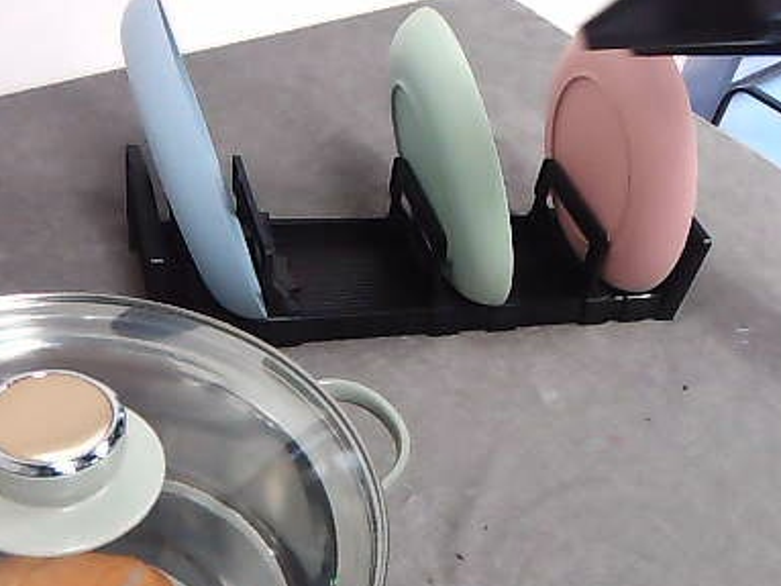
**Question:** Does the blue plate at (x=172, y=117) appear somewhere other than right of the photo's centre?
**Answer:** yes

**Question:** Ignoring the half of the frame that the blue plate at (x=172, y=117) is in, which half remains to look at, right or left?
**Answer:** right

